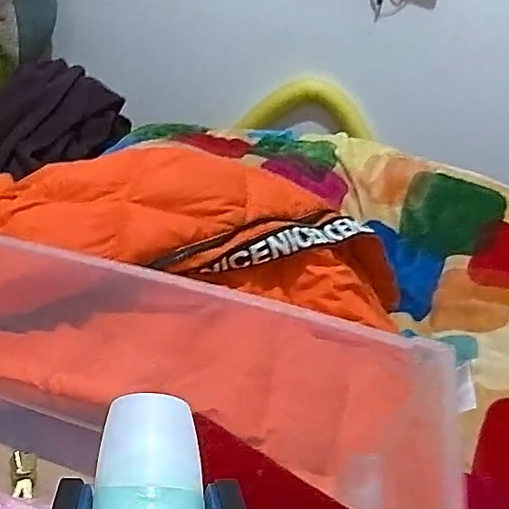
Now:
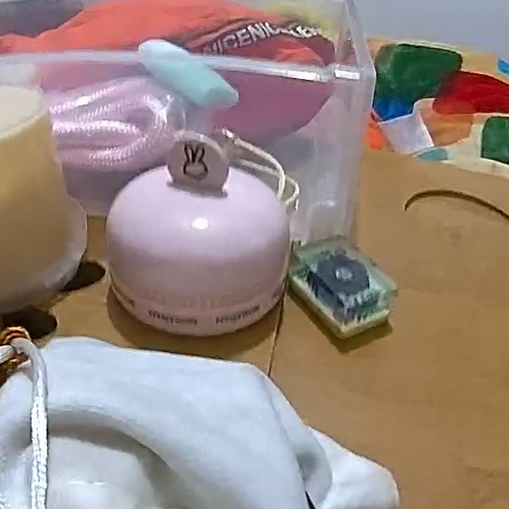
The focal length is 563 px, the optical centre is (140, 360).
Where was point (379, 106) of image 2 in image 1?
[405, 255]
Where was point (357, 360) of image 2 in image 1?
out of view
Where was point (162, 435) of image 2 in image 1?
out of view
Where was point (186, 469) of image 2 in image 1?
out of view
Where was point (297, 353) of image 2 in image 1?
out of view
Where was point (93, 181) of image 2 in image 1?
out of view
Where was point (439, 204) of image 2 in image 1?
out of view
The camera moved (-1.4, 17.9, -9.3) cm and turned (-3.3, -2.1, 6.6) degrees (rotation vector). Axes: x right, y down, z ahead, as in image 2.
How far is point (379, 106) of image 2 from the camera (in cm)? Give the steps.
In image 1: (405, 255)
Lens distortion: too large to triangulate
Depth ≈ 78.1 cm
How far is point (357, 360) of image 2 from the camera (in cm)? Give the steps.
In image 1: out of view, so can't triangulate
Depth ≈ 17.5 cm
